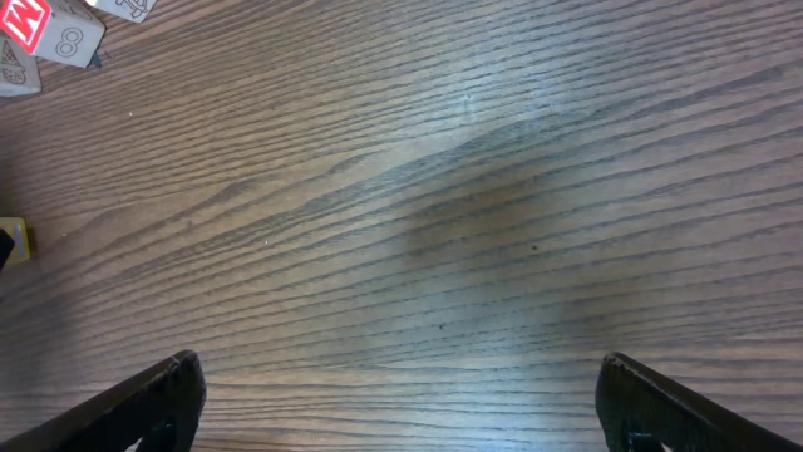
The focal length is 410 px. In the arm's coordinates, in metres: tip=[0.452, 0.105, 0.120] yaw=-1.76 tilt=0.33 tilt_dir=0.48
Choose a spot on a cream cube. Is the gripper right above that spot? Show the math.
Cream cube: pixel (26, 82)
Where the gripper would land: (448, 251)
Error right in the picture ≈ -0.270 m
Error up in the picture ≈ 0.096 m
Picture right, in the arm's axes = (cos(yaw), sin(yaw)) = (cos(-1.76), sin(-1.76)) = (-0.188, -0.982)
Picture up, in the arm's axes = (-sin(yaw), cos(yaw)) = (0.982, -0.188)
Move = error right · picture right + error up · picture up = -0.270 · (-0.188, -0.982) + 0.096 · (0.982, -0.188) = (0.145, 0.247) m
Goal = tip + move = (0.452, 0.105) + (0.145, 0.247) = (0.597, 0.352) m
Length of the move = √(0.145² + 0.247²) = 0.286 m
Lined up (within 0.02 m)? 0.286 ≥ 0.02, so no
